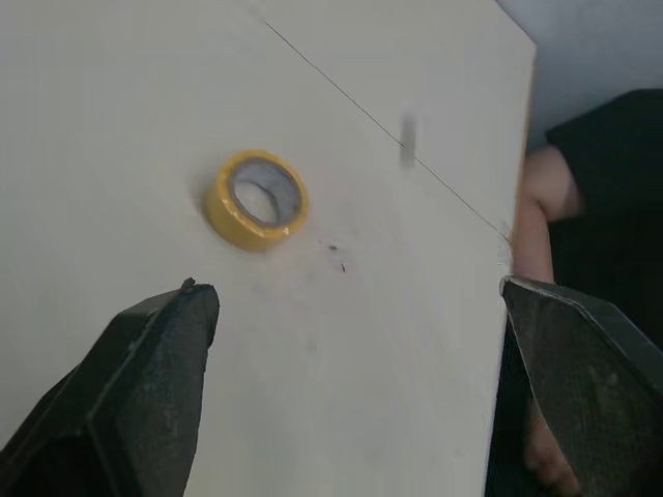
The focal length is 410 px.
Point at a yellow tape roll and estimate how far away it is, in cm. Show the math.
Location: (257, 200)
Edges: (222, 168), (290, 236)
Size in the image = sqrt((290 - 222)^2 + (236 - 168)^2) = 96 px
Actual size: about 4.3 cm
Depth = focal length * actual size / size in the image = 410 * 4.3 / 96 = 18.4 cm
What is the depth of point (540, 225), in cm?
49.4
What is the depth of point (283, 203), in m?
0.202
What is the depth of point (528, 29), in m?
0.556
